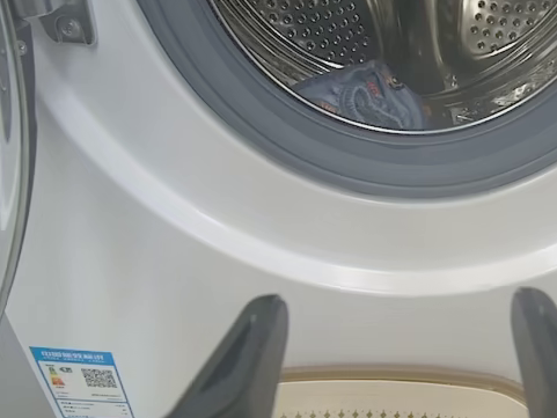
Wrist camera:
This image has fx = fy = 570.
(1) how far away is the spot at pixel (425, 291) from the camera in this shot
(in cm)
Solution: 41.8 cm.
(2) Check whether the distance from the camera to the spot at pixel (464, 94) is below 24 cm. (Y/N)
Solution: N.
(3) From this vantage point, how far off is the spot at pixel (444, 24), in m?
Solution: 0.358 m.
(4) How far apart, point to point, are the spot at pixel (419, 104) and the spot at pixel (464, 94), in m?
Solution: 0.032 m.
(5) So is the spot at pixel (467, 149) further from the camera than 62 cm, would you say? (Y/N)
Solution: N.
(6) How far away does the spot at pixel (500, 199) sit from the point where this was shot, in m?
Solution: 0.378 m.
